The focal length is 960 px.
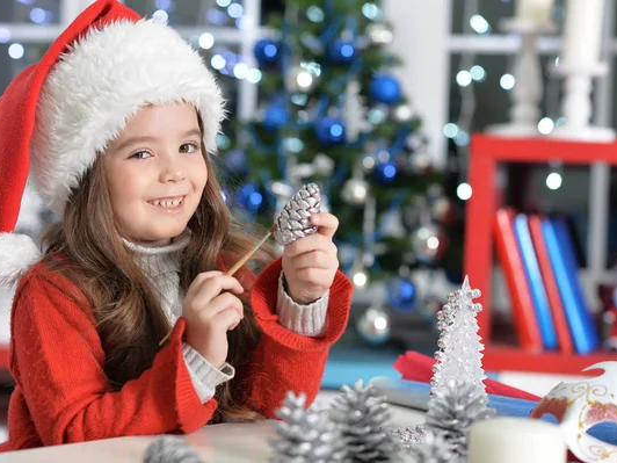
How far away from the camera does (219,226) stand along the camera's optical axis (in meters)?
1.37

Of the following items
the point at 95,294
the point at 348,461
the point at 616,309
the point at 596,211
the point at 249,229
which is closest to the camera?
the point at 348,461

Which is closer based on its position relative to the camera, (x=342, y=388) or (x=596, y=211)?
(x=342, y=388)

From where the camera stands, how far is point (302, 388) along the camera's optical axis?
1208mm

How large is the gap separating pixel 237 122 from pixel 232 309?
1.71 m

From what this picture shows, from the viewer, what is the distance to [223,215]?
138cm

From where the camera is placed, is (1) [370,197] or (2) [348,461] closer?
(2) [348,461]

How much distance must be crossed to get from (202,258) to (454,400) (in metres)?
0.63

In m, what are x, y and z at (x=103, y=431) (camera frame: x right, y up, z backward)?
(-0.22, -0.22, -1.04)

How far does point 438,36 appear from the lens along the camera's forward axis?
9.64 feet

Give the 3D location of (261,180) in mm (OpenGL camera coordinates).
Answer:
(-130, 141, -2651)

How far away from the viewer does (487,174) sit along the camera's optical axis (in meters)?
2.33

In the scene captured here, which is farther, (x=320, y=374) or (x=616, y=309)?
(x=616, y=309)

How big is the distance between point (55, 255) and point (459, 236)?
166cm

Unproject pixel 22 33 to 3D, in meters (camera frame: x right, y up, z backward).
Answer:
(-0.93, 0.65, -3.11)

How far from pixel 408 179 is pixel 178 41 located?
138 cm

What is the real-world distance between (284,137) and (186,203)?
4.66ft

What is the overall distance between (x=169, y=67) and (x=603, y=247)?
198 cm

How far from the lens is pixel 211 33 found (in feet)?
10.1

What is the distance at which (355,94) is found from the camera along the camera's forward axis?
8.72 ft

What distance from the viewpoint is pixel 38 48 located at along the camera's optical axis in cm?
311

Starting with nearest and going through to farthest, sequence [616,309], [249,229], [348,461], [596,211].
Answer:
[348,461] < [249,229] < [616,309] < [596,211]

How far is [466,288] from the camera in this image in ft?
2.93
